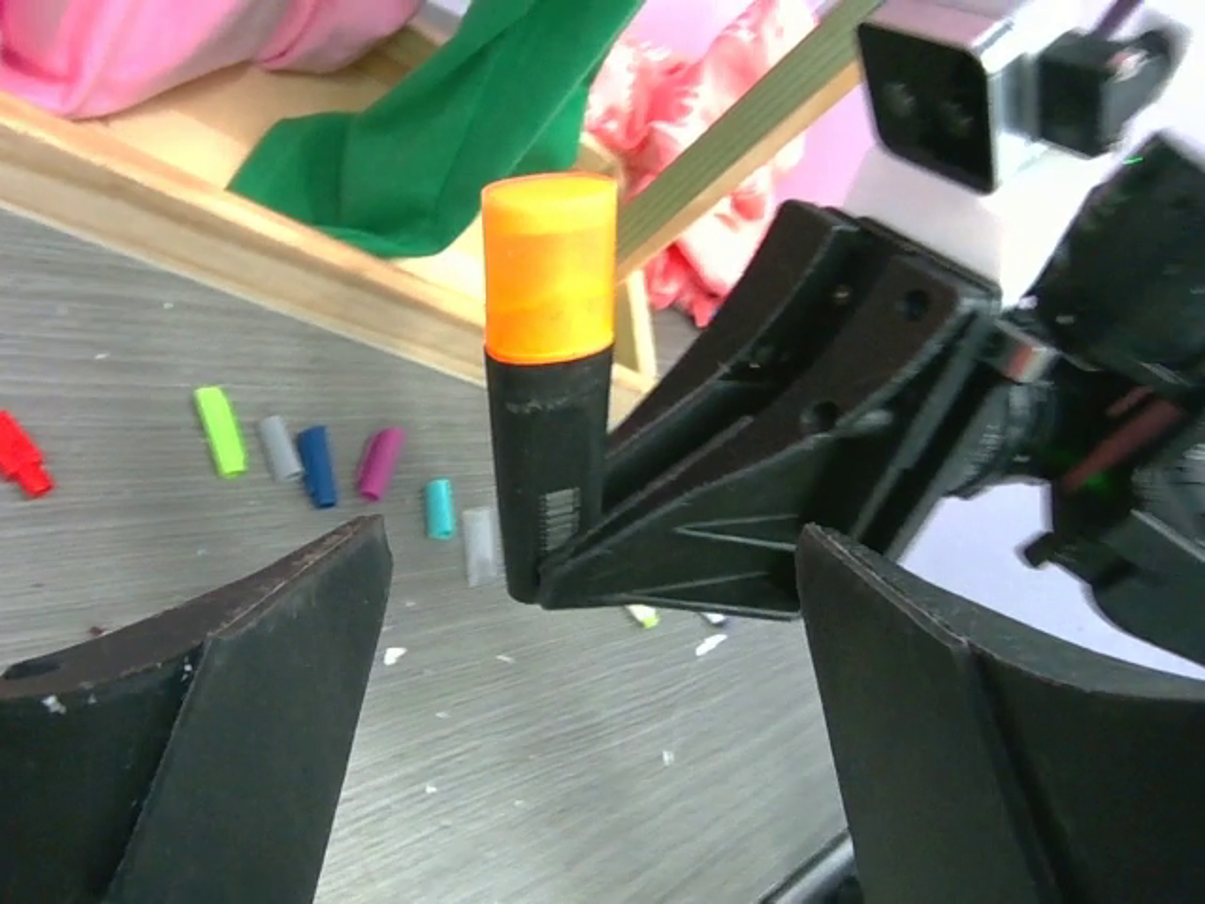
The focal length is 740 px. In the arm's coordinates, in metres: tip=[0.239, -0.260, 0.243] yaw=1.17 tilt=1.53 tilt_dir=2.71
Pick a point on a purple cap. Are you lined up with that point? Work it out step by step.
Purple cap: pixel (383, 451)
Where the gripper would land if lowered straight down: (213, 753)
Offset right in the picture ≈ 0.033 m
Offset up in the picture ≈ 0.153 m
Picture right, in the arm's axes = (cos(yaw), sin(yaw)) = (cos(1.17), sin(1.17)) = (0.390, 0.921)
Picture up, in the arm's axes = (-sin(yaw), cos(yaw)) = (-0.921, 0.390)
Move = offset right × picture right + offset up × picture up = 0.033 × (0.390, 0.921) + 0.153 × (-0.921, 0.390) = (-0.128, 0.090) m
New position = tip + move = (0.239, -0.260) + (-0.128, 0.090) = (0.111, -0.170) m
Length of the move = √((-0.128)² + 0.090²) = 0.156 m
Lined up (within 0.02 m)? 0.156 ≥ 0.02, so no
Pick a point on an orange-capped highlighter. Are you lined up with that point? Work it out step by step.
Orange-capped highlighter: pixel (546, 225)
Where the gripper would land if lowered straight down: (213, 753)
Offset right in the picture ≈ -0.039 m, after correcting for the viewing angle (in raw pixels, the point is right of the landing spot)
Offset up in the picture ≈ 0.035 m
Picture right, in the arm's axes = (cos(yaw), sin(yaw)) = (cos(1.17), sin(1.17)) = (0.390, 0.921)
Picture up, in the arm's axes = (-sin(yaw), cos(yaw)) = (-0.921, 0.390)
Move = offset right × picture right + offset up × picture up = -0.039 × (0.390, 0.921) + 0.035 × (-0.921, 0.390) = (-0.047, -0.022) m
New position = tip + move = (0.239, -0.260) + (-0.047, -0.022) = (0.192, -0.282) m
Length of the move = √((-0.047)² + (-0.022)²) = 0.052 m
Lined up (within 0.02 m)? 0.052 ≥ 0.02, so no
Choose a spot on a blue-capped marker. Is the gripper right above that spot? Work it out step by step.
Blue-capped marker: pixel (311, 441)
Where the gripper would land if lowered straight down: (213, 753)
Offset right in the picture ≈ -0.003 m
Offset up in the picture ≈ 0.142 m
Picture right, in the arm's axes = (cos(yaw), sin(yaw)) = (cos(1.17), sin(1.17)) = (0.390, 0.921)
Picture up, in the arm's axes = (-sin(yaw), cos(yaw)) = (-0.921, 0.390)
Move = offset right × picture right + offset up × picture up = -0.003 × (0.390, 0.921) + 0.142 × (-0.921, 0.390) = (-0.132, 0.053) m
New position = tip + move = (0.239, -0.260) + (-0.132, 0.053) = (0.107, -0.207) m
Length of the move = √((-0.132)² + 0.053²) = 0.142 m
Lined up (within 0.02 m)? 0.142 ≥ 0.02, so no
